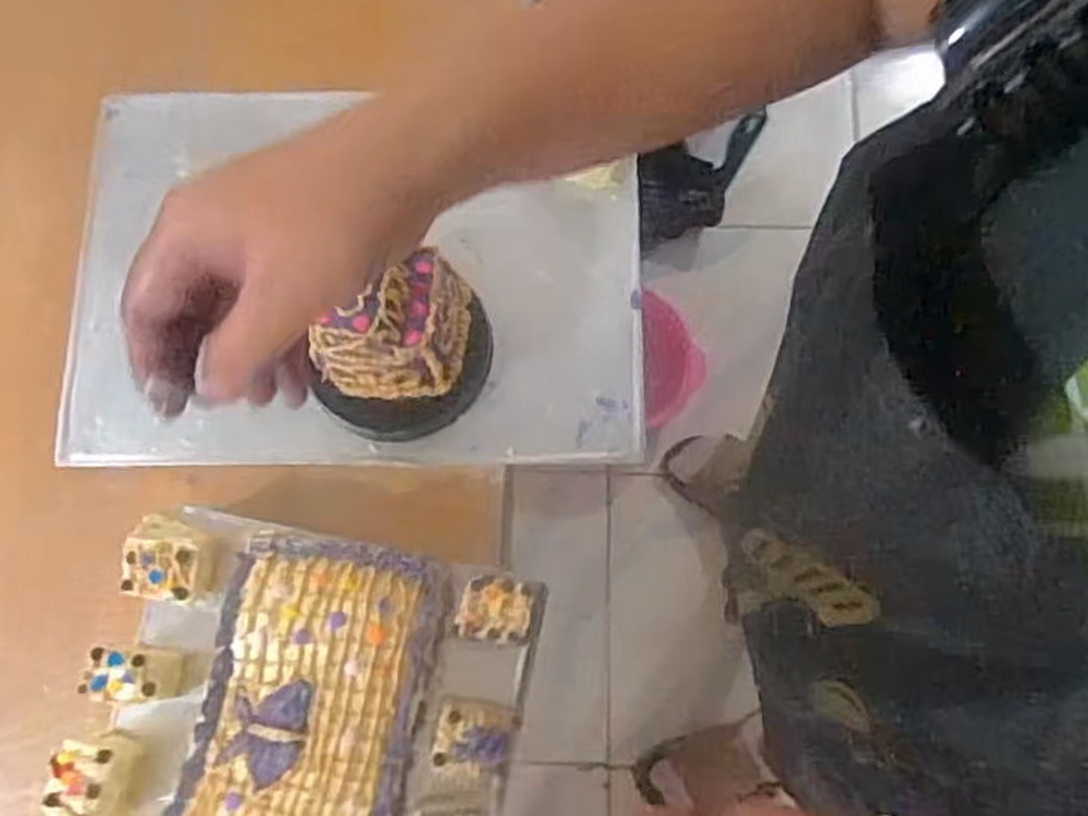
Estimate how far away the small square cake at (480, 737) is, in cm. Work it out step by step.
Endpoints: (433, 733), (515, 733)
True size ≈ 4.0 cm
Size in the image = 515 − 433 = 82 px
Focal length ≈ 880 px
Depth = focal length × true size / size in the image = 880 × 4.0 / 82 = 42.9 cm
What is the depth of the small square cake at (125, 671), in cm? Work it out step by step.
Endpoints: (82, 674), (186, 676)
True size ≈ 5.2 cm
Size in the image = √((186 − 82)² + (676 − 674)²) = 104 px
Depth = focal length × true size / size in the image = 880 × 5.2 / 104 = 44.0 cm
